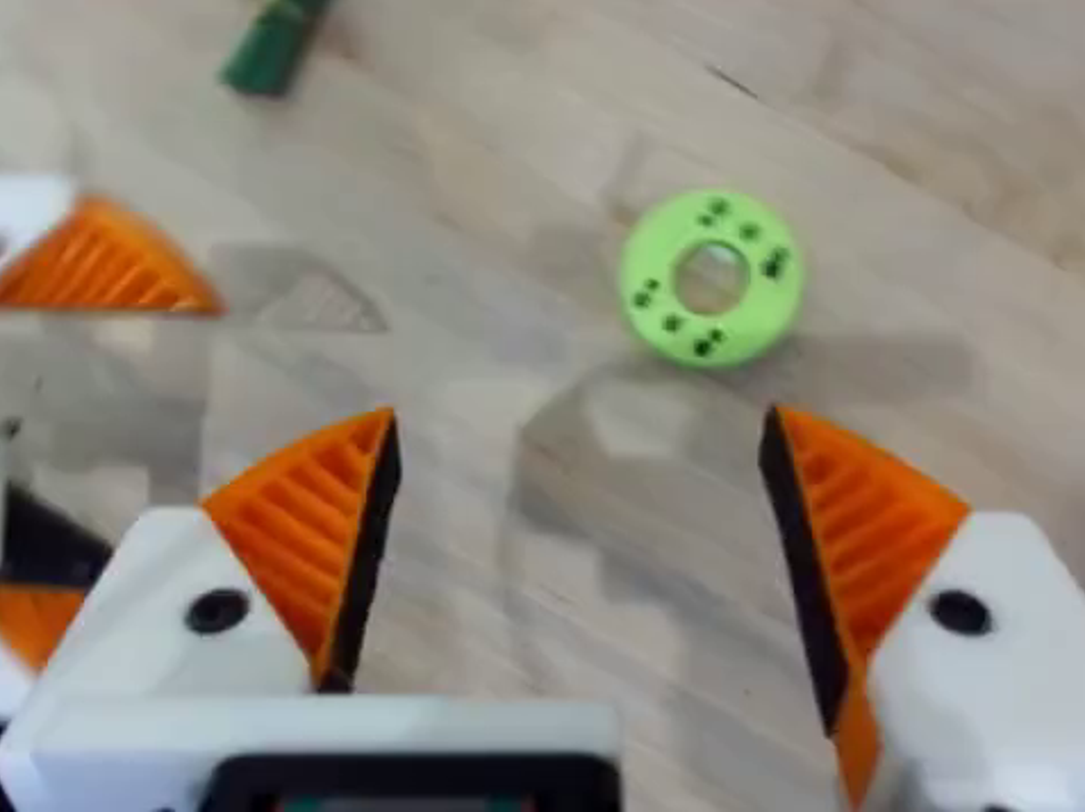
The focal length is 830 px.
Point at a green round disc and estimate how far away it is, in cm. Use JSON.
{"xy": [722, 219], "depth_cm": 40.5}
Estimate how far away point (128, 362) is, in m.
0.454
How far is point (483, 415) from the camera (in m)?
0.439
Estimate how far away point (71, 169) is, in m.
0.452
